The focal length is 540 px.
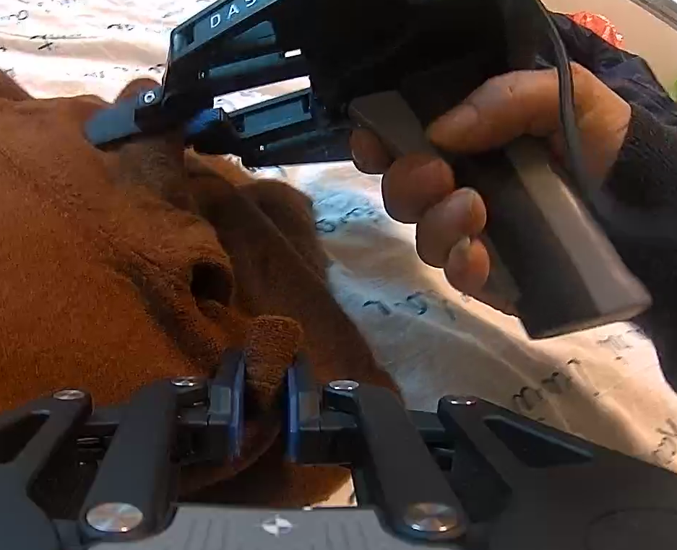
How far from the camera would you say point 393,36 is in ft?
0.562

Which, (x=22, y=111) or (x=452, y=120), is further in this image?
(x=22, y=111)

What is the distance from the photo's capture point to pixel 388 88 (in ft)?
0.618

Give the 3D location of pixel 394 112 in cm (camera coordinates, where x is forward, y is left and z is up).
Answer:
(18.6, -2.1, 5.7)

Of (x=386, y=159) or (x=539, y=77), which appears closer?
(x=539, y=77)

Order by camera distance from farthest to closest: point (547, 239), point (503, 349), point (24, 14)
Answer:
point (24, 14)
point (503, 349)
point (547, 239)

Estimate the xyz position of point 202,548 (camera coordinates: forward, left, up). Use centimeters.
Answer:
(5.6, 1.5, -3.2)

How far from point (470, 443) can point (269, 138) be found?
177mm

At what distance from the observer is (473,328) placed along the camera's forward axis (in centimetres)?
24.2

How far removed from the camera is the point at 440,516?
6.4 centimetres

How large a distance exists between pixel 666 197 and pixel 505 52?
78 mm

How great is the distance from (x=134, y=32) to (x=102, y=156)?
0.899 ft

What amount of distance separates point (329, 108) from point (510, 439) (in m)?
0.151

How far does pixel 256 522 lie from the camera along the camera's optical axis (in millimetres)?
62

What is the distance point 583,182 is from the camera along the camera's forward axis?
0.168 m

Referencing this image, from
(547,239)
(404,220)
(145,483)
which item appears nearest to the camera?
(145,483)

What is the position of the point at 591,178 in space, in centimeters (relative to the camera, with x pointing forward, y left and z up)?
(17.2, -8.9, 3.2)

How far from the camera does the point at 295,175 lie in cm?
29.4

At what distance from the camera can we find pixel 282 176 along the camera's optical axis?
28.9cm

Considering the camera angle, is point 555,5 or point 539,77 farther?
point 555,5

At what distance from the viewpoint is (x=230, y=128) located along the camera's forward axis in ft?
0.728

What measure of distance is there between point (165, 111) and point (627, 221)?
18.2 centimetres
